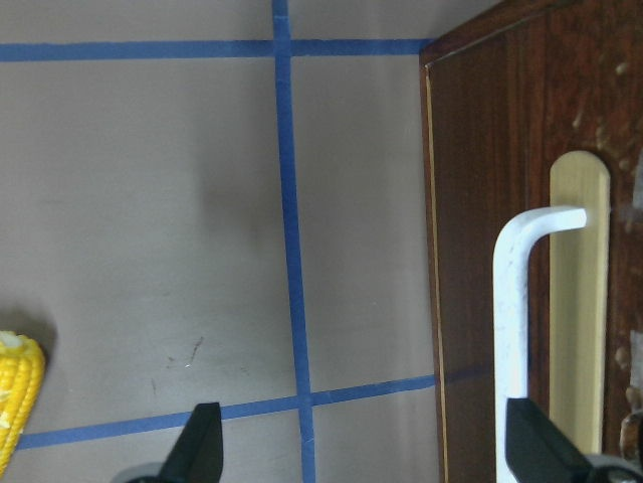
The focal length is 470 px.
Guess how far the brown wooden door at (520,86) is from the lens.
Roughly 206 millimeters from the viewpoint.
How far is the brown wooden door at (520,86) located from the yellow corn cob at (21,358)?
Somewhere around 297 millimeters.
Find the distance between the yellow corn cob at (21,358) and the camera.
It's about 263 millimeters away.
